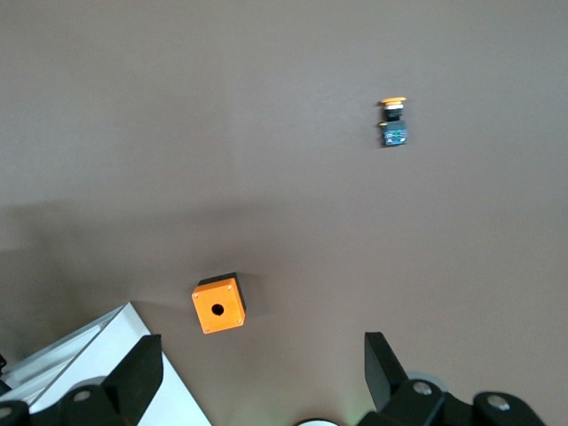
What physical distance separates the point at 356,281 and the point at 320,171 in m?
0.218

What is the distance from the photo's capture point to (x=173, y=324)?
2.166 feet

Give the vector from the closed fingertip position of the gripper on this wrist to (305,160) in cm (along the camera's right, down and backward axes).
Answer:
(4.5, -15.5, -44.1)

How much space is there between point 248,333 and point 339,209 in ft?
0.977

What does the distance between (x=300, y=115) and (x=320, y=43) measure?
0.401ft

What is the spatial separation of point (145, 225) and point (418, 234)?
1.644 ft

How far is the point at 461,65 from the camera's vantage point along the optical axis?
1.891ft

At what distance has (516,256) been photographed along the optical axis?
641 mm

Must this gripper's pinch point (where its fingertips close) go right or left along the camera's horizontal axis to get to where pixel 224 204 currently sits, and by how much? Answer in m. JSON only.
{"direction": "left", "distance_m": 0.101}

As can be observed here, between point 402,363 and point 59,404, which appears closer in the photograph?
point 59,404

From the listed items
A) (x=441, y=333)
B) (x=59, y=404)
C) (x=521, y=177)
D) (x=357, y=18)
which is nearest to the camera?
(x=59, y=404)

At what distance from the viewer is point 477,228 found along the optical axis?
63.0cm

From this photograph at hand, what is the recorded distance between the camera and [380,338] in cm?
14.2

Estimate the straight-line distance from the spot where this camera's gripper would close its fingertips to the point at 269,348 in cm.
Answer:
54.8

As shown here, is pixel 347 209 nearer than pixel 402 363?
Yes

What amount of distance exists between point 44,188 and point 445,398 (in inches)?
27.75

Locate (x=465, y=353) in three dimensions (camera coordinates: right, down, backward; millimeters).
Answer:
(358, 278, -678)

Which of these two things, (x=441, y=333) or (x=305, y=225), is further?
(x=441, y=333)

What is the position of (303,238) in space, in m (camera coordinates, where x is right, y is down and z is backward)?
(0.031, 0.044, -0.631)

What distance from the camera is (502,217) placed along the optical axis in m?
0.627

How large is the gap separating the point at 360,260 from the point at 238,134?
31.9 cm

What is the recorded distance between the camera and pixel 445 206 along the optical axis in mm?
622

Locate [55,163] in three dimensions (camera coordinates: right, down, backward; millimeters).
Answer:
(-407, -90, -601)

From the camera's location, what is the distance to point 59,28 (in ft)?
1.839

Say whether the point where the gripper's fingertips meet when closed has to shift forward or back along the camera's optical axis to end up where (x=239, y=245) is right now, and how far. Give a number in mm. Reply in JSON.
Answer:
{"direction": "forward", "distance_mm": 469}

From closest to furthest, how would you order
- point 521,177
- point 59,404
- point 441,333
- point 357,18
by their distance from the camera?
point 59,404 < point 357,18 < point 521,177 < point 441,333

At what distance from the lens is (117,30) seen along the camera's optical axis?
0.562m
